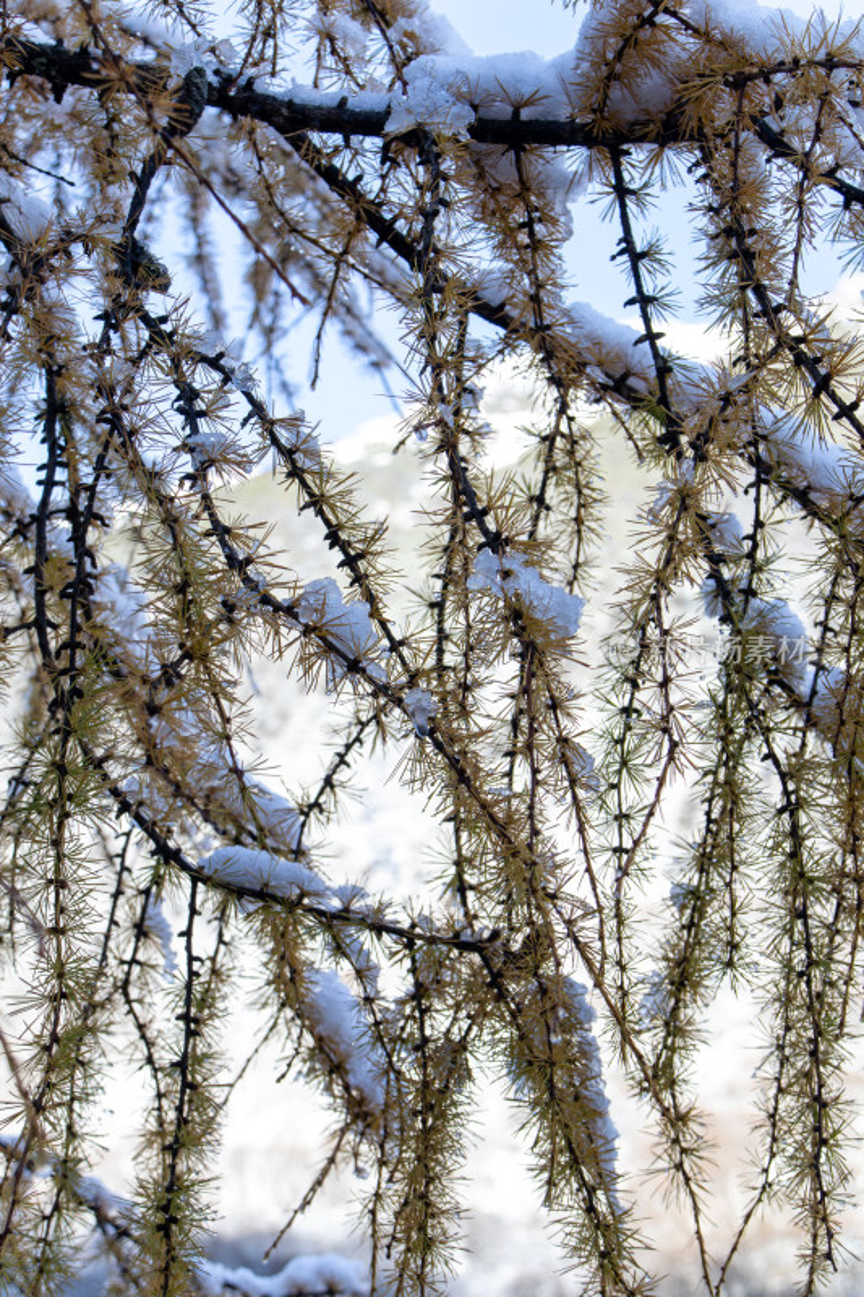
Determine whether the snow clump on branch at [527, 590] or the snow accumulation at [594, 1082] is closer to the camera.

the snow clump on branch

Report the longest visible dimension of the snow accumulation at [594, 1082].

15.4cm

